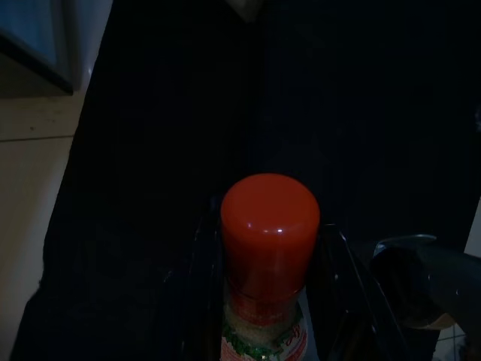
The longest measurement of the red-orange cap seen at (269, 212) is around 0.03 meters.
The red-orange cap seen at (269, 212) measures 0.02 meters across.
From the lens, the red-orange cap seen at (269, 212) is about 0.07 meters away.
